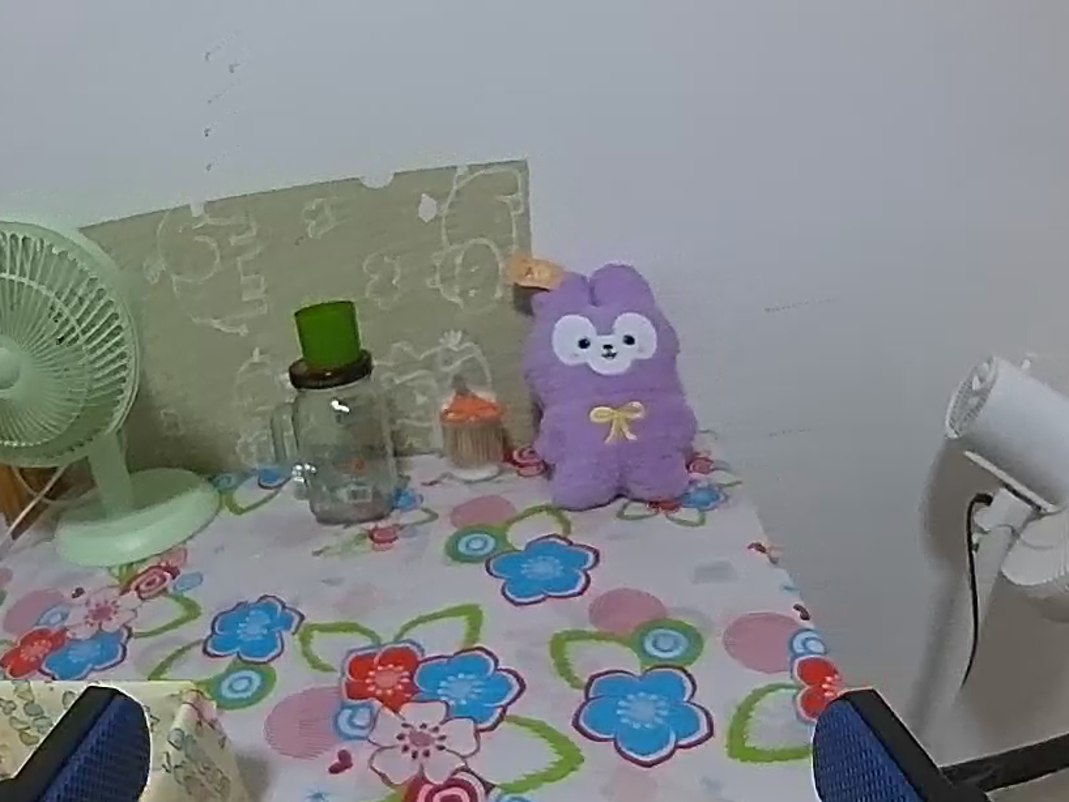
Ignore everything else; how wide is the purple plush toy (metres)? Round it. 0.12
How far from the camera would you say the purple plush toy is (metres)? Round it. 0.65
